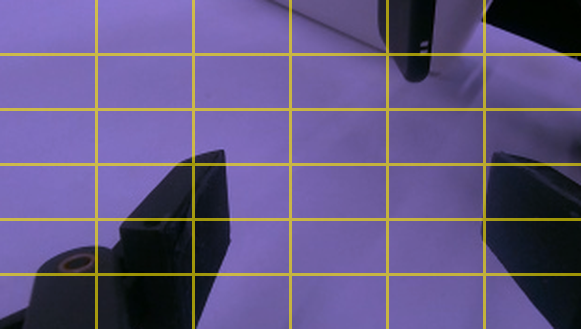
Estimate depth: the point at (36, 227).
0.176m.
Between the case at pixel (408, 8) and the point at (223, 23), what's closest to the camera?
The case at pixel (408, 8).
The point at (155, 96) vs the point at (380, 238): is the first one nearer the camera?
No.
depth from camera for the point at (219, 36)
0.341m.
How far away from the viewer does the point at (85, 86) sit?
0.255m.
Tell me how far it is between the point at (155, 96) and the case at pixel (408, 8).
0.162m.
